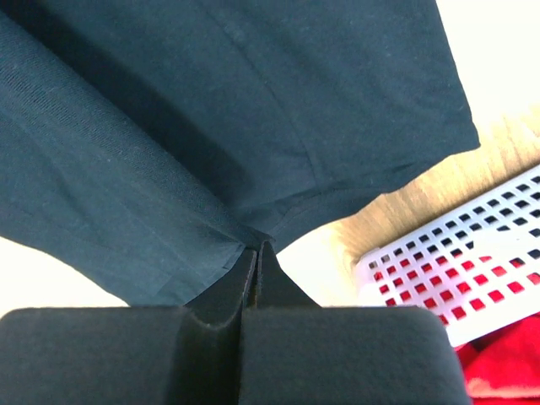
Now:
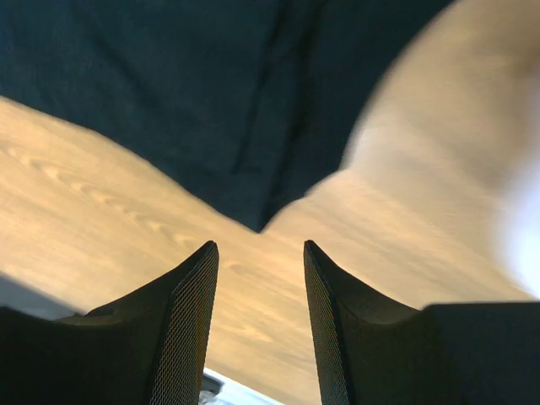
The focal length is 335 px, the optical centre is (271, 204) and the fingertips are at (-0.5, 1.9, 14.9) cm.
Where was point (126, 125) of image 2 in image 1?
[59, 236]
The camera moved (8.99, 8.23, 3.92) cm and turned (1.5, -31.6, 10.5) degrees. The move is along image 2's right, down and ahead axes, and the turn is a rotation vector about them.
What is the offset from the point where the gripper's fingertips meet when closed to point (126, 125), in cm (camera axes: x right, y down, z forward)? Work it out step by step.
In image 1: (59, 236)
Lens distortion: small
Corrected for the turn = (59, 236) rotated by (-1.5, 31.6, -10.5) degrees = (274, 256)
Parallax in x = 274 - 126 = 148 px
Pixels from centre = 274 - 271 = 3 px
Depth = (focal length * move right - pixels from centre * move ahead) / parallax = (335 * 8.99 - 3 * 3.92) / 148 = (3011.65 - 11.76) / 148 = 2999.89 / 148 = 20.3 cm
Right of the camera ~ -8.9 cm
Down from the camera ~ -4.9 cm
From the fingertips = (right, down, depth) - fingertips = (-8.9, -4.9, 20.3) - (-0.5, 1.9, 14.9) = (-8.4, -6.8, 5.4) cm
Would closing now pinch that exact spot? no
